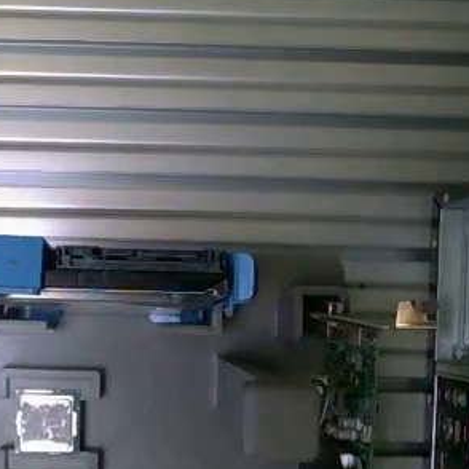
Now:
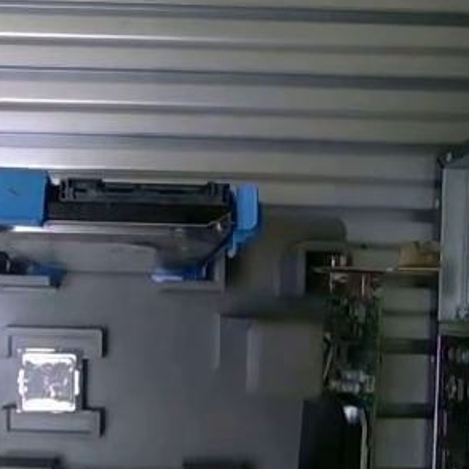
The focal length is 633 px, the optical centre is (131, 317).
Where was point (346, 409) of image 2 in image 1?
[343, 457]
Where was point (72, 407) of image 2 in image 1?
[70, 448]
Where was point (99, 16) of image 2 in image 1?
[97, 55]
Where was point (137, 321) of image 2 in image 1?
[135, 361]
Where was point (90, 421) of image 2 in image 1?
[87, 462]
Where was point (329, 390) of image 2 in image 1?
[326, 434]
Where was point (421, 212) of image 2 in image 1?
[419, 251]
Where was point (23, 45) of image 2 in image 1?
[20, 84]
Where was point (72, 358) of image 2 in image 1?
[70, 399]
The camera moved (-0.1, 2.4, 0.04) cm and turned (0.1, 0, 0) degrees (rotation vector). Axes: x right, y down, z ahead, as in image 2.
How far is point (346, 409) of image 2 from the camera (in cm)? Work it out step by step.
Same point in image 1: (343, 457)
Lens distortion: small
With the camera's turn undone = (343, 457) rotated by (-0.1, 0, 0) degrees = (343, 458)
Disparity in y = 458 − 409 = 49 px
Pixels from centre = 458 − 317 = 141 px
Depth = (focal length × move down − pixels from centre × move ahead) ÷ disparity = (633 × 2.4 − 141 × 0.04) ÷ 49 = (1519.2 − 5.64) ÷ 49 = 1513.56 ÷ 49 = 30.9 cm
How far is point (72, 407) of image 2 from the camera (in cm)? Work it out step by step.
Same point in image 1: (70, 448)
Lens distortion: small
With the camera's turn undone = (70, 448) rotated by (-0.1, 0, 0) degrees = (70, 449)
Disparity in y = 449 − 407 = 42 px
Pixels from centre = 449 − 317 = 132 px
Depth = (focal length × move down − pixels from centre × move ahead) ÷ disparity = (633 × 2.4 − 132 × 0.04) ÷ 42 = (1519.2 − 5.28) ÷ 42 = 1513.92 ÷ 42 = 36.0 cm
